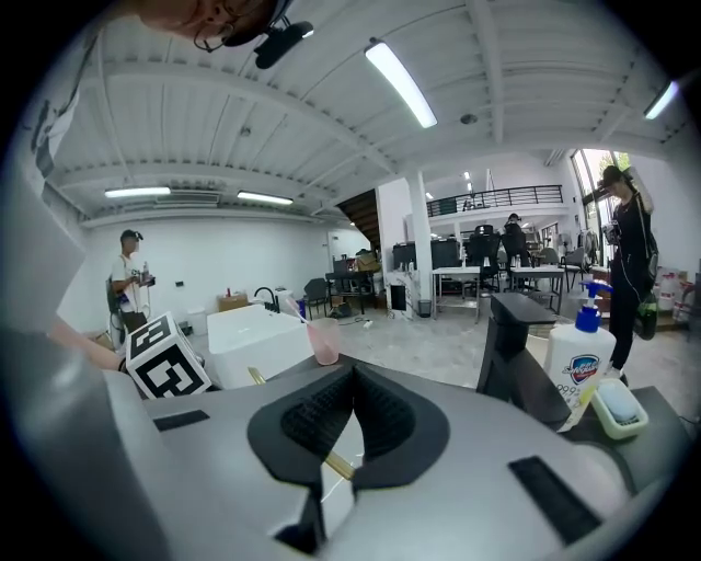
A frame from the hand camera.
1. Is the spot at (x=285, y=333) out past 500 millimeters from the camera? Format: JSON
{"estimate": true}
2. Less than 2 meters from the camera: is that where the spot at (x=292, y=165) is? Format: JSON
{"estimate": false}
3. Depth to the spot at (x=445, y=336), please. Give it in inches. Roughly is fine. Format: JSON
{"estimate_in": 81}
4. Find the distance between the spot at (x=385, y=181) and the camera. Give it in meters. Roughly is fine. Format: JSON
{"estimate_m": 3.28}
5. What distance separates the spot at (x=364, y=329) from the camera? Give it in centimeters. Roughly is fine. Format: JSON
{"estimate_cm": 271}
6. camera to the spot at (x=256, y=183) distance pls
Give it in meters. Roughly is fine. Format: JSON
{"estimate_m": 2.73}
